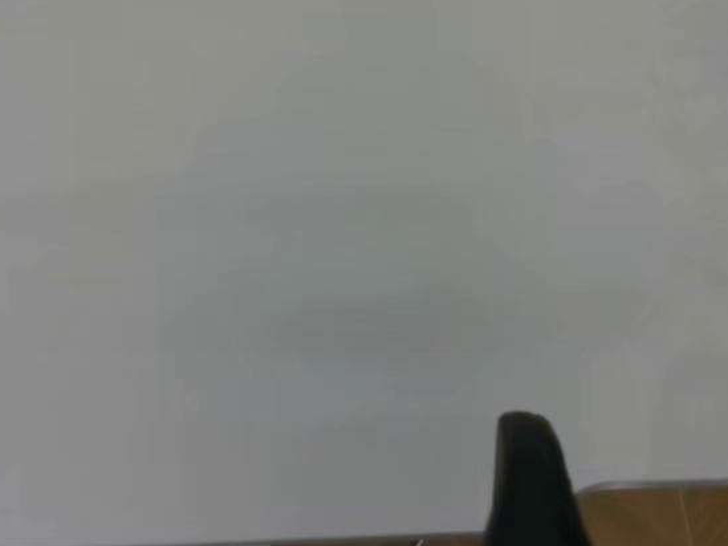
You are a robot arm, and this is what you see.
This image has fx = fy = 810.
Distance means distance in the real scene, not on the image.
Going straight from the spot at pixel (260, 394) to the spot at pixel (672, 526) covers 0.966 m.
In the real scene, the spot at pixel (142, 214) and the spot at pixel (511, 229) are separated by 0.242 m, point to point.
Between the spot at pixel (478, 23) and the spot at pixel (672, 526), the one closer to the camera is the spot at pixel (478, 23).
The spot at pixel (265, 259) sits 0.526 m from the camera.
